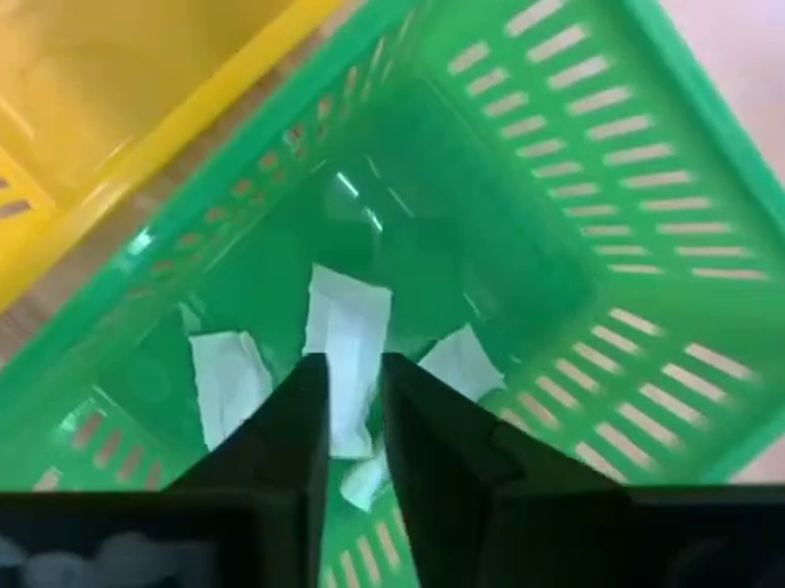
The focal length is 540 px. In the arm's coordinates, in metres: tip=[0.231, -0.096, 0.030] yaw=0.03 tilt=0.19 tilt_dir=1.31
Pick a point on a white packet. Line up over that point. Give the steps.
White packet: pixel (345, 351)
Where the gripper would land: (345, 334)
Offset right in the image ≈ 0.000 m
Offset up in the image ≈ -0.005 m
Image right, in the arm's axes = (cos(yaw), sin(yaw)) = (cos(0.03), sin(0.03)) = (1.000, 0.030)
Image up, in the arm's axes = (-sin(yaw), cos(yaw)) = (-0.030, 1.000)
Move = offset right * image right + offset up * image up = 0.000 * (1.000, 0.030) + (-0.005) * (-0.030, 1.000) = (0.000, -0.005) m
Goal = tip + move = (0.231, -0.096) + (0.000, -0.005) = (0.231, -0.101) m
Length of the move = sqrt(0.000^2 + (-0.005)^2) = 0.005 m
Lined up already (within 0.02 m)? 0.005 < 0.02, so yes
